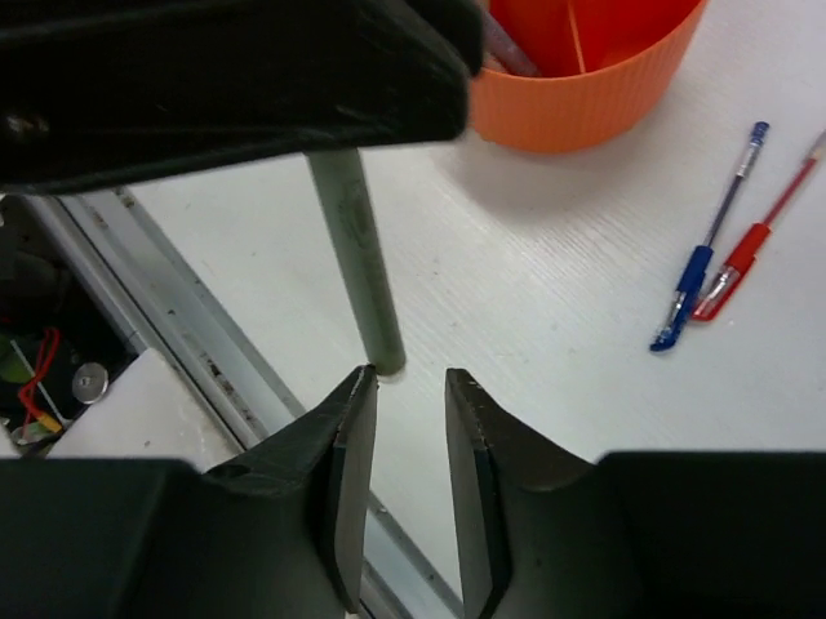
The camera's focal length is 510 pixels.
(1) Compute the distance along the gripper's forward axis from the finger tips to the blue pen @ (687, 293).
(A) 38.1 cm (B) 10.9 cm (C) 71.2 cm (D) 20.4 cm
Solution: (B) 10.9 cm
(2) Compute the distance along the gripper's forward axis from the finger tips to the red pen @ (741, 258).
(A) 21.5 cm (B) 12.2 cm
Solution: (B) 12.2 cm
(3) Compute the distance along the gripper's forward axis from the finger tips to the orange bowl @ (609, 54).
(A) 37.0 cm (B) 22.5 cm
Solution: (B) 22.5 cm
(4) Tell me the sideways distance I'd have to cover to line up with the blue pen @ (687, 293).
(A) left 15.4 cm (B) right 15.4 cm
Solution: (B) right 15.4 cm
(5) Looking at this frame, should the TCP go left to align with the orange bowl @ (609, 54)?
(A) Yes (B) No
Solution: (B) No
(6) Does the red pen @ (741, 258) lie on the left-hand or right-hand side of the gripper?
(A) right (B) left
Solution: (A) right
